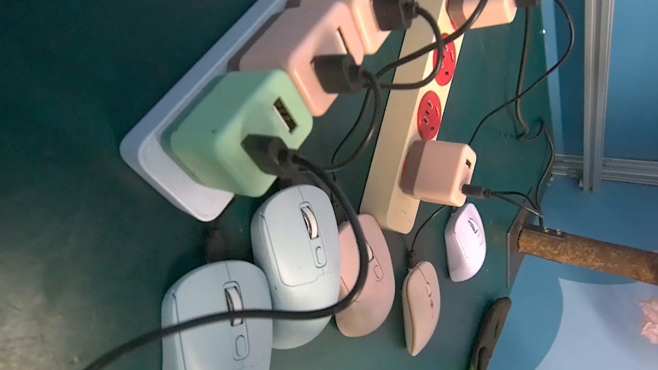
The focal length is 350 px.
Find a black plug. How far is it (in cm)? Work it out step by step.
Position in the image: (394, 9)
Edge pixels: (374, 14), (416, 8)
Span in the image = sqrt((416 - 374)**2 + (14 - 8)**2) = 42 px
Physical span ~ 1.8 cm
Distance = focal length * physical span / span in the image = 350 * 1.8 / 42 = 15.0 cm
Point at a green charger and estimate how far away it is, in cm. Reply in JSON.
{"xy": [255, 102], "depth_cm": 11.9}
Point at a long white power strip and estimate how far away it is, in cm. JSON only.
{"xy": [197, 199], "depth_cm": 15.5}
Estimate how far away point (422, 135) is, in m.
0.28
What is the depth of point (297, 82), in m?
0.13
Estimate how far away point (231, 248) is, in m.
0.20
